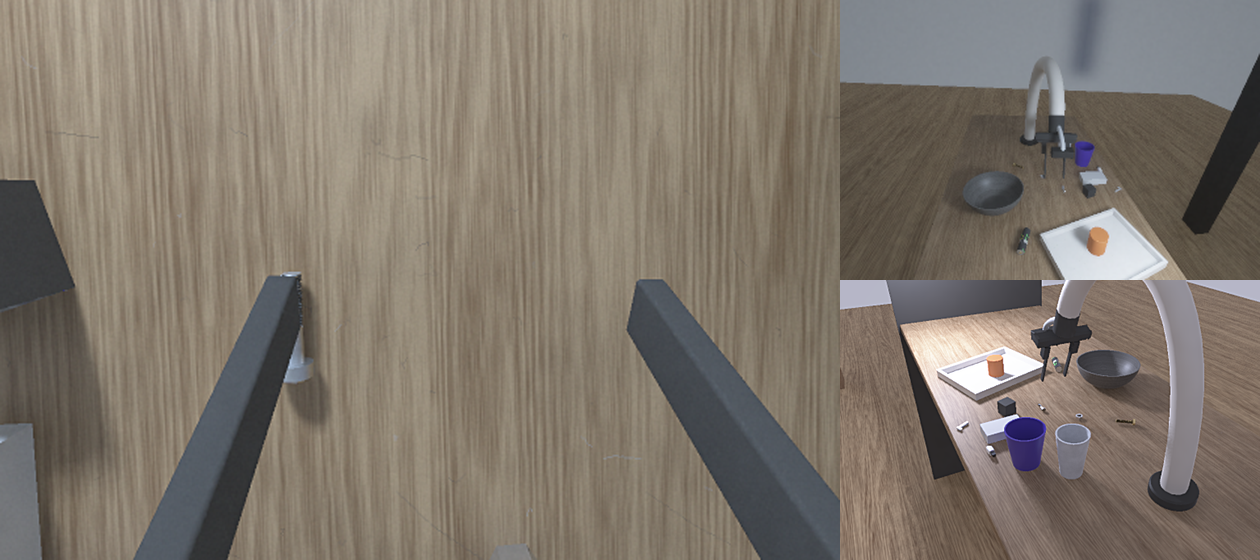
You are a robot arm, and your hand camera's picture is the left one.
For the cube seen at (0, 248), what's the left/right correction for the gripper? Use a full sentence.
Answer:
The lateral shift required before the jaws line up with the cube seen at (0, 248) is 11.3 centimeters to the left.
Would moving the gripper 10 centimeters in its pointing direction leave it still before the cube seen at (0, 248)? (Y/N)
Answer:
N
